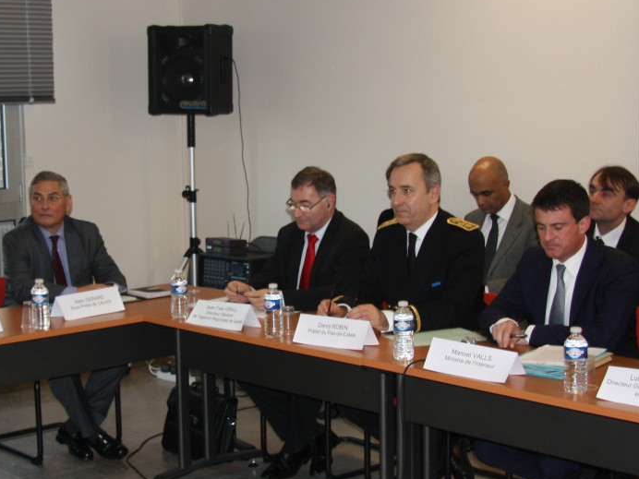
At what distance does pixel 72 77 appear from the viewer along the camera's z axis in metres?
6.80

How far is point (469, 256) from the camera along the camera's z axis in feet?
13.5

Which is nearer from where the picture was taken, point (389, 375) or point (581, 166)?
point (389, 375)

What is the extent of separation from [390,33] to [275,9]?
98 centimetres

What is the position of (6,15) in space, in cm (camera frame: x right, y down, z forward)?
(-200, -143, 641)

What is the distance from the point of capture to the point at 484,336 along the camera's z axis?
12.5ft

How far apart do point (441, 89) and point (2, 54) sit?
9.10 ft

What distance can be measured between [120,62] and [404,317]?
420 centimetres

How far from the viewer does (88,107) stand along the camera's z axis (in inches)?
272

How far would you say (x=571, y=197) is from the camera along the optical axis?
3575 millimetres

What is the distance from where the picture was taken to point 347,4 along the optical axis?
6318mm

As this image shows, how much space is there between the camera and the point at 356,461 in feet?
15.7

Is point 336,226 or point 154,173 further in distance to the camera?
point 154,173

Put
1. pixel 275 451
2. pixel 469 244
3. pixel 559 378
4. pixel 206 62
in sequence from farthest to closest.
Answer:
pixel 206 62 > pixel 275 451 > pixel 469 244 > pixel 559 378

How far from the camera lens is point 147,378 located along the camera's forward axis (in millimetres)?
6464

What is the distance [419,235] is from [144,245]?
3.51m

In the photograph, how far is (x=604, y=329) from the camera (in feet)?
11.8

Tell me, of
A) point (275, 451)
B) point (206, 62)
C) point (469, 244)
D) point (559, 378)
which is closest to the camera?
point (559, 378)

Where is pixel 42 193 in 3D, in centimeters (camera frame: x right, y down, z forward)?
(-130, -22, 474)

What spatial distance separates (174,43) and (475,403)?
408 centimetres

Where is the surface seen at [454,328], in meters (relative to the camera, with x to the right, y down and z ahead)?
(0.51, 0.34, 3.98)

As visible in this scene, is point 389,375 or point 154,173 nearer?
point 389,375

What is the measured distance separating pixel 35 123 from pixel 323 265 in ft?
9.76
